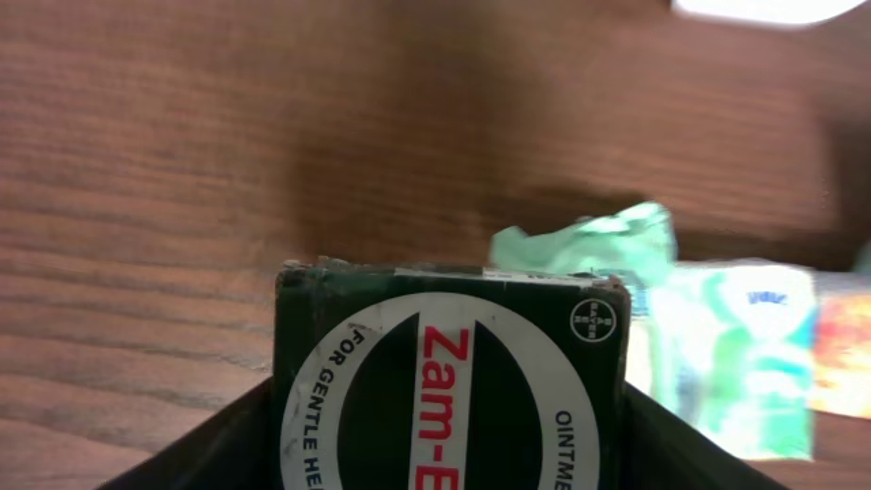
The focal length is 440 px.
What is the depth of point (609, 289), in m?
0.074
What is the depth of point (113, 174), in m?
0.152
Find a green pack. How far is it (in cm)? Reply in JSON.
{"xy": [449, 387], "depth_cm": 7.3}
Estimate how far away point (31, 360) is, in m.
0.146
